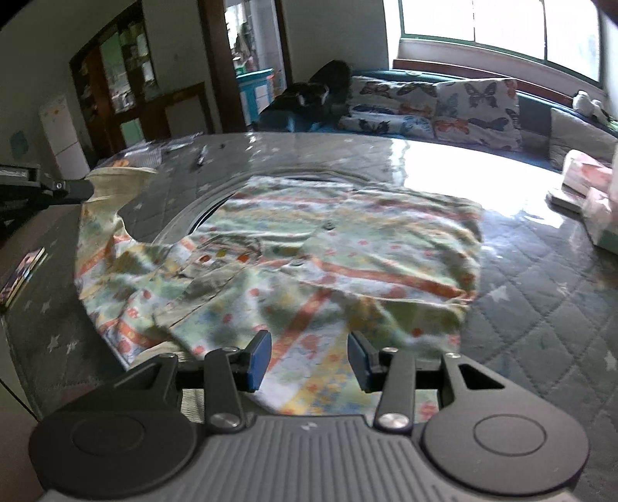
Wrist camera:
From the viewpoint of this photo, the spot at pixel (176,439) is 46 mm away.
Looking through the camera, the spot at pixel (322,90) is about 1367 mm away.
Between the spot at pixel (299,321) and the spot at pixel (318,57), the nearer to the camera turns out to be the spot at pixel (299,321).
The depth of the spot at pixel (112,338) is 210 mm.
The spot at pixel (544,357) sits 162 mm from the camera.
